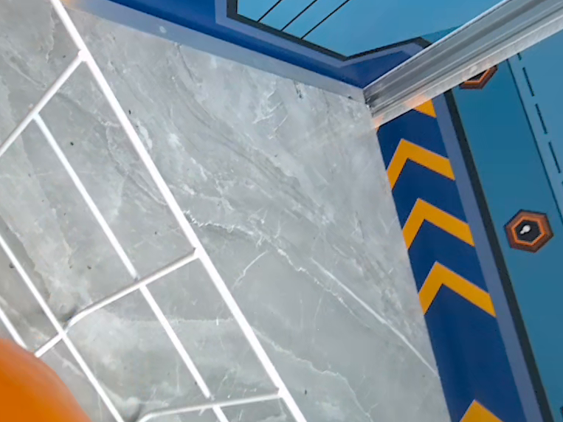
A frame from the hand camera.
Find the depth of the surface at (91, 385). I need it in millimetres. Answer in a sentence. The camera sees the surface at (91, 385) at a depth of 299 mm.
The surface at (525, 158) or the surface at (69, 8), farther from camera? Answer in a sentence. From the camera's viewpoint, the farther of the surface at (525, 158) and the surface at (69, 8) is the surface at (525, 158).
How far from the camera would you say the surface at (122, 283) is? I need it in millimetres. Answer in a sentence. From the viewpoint of this photo, the surface at (122, 283) is 344 mm away.
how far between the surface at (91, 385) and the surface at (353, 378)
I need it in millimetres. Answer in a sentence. A string stretched from the surface at (91, 385) to the surface at (353, 378) would measure 290 mm.
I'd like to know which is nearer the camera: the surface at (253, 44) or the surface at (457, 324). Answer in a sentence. The nearer to the camera, of the surface at (253, 44) and the surface at (457, 324), is the surface at (253, 44).
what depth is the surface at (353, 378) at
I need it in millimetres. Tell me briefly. The camera depth at the surface at (353, 378) is 515 mm.
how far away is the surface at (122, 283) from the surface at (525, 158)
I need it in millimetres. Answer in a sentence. The real-world distance between the surface at (525, 158) and the surface at (122, 283) is approximately 518 mm.
